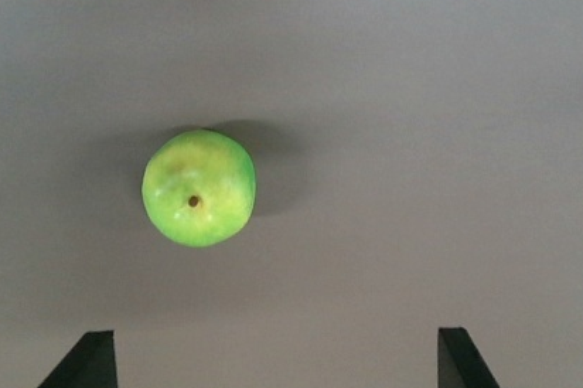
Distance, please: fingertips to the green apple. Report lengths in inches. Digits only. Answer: 8.5
